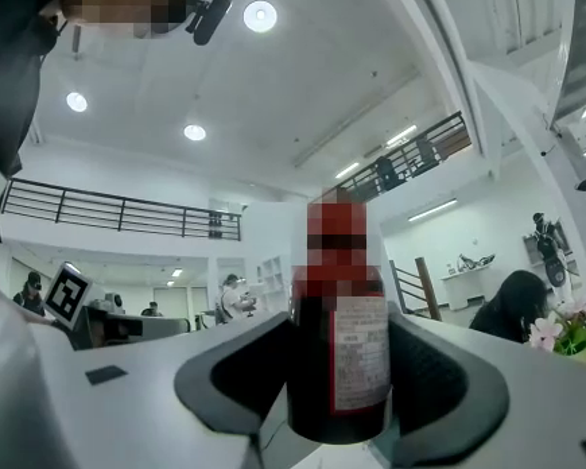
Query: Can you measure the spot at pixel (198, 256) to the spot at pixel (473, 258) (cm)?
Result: Looks like 621 cm.
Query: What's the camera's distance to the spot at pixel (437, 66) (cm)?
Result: Looks like 290 cm.
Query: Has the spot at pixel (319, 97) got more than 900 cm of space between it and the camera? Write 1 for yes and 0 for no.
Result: 0
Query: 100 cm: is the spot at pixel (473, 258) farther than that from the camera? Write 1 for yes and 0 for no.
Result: 1
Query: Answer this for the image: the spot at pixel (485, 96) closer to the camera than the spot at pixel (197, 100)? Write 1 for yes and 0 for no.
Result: 1
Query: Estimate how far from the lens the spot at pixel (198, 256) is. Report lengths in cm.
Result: Around 489 cm.
